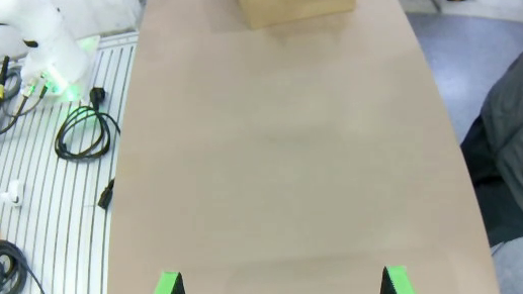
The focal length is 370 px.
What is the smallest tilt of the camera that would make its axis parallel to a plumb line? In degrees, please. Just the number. 31
